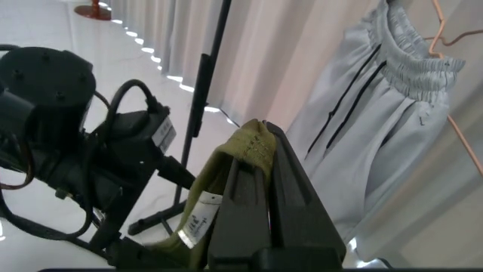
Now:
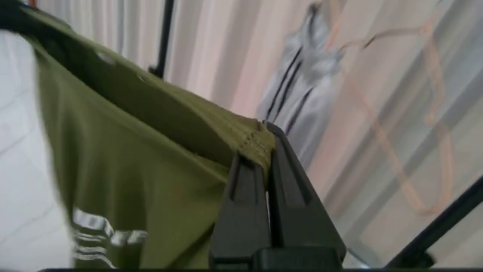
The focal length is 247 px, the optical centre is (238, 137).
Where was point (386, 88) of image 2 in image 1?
[462, 92]
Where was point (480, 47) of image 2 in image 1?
out of view
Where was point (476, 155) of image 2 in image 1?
out of view
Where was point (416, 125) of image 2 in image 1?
out of view
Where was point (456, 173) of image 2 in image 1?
out of view
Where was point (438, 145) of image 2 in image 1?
out of view
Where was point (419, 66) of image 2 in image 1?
out of view
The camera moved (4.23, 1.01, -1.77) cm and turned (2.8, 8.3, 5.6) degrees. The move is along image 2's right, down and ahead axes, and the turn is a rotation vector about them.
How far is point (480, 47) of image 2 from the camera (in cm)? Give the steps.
Match in image 1: out of view, so can't triangulate
Depth by eye ≈ 76.7 cm
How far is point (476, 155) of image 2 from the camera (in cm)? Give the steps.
Match in image 1: out of view, so can't triangulate
Depth by eye ≈ 84.1 cm
